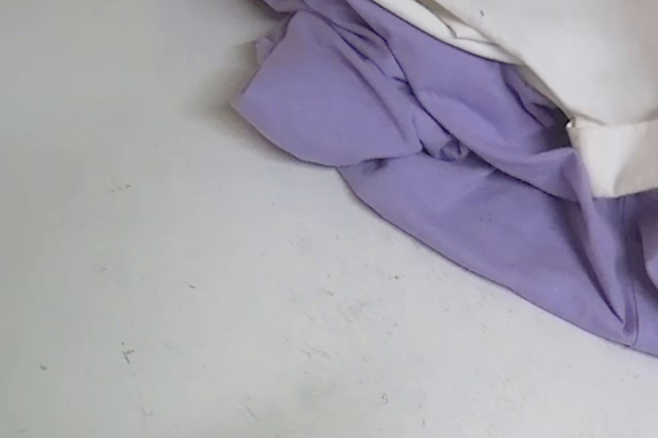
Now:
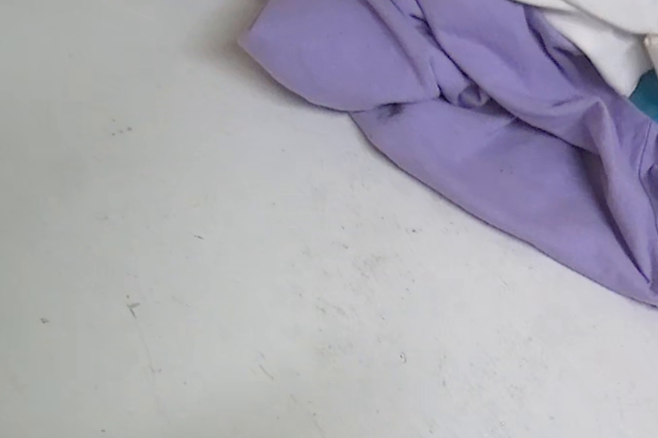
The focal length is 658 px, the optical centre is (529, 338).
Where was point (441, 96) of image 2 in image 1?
[424, 151]
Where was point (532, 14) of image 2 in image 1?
[508, 72]
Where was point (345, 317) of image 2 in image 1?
[329, 361]
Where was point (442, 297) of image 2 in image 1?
[423, 340]
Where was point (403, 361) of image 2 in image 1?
[384, 401]
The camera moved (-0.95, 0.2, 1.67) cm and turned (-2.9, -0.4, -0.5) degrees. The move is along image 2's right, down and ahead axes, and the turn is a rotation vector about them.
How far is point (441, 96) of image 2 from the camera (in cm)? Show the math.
Match in image 1: (424, 151)
Lens distortion: small, but non-square pixels can throw off triangulation
Depth by eye ≈ 37.4 cm
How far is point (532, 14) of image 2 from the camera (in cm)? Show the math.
Match in image 1: (508, 72)
Lens distortion: small, but non-square pixels can throw off triangulation
Depth by eye ≈ 38.0 cm
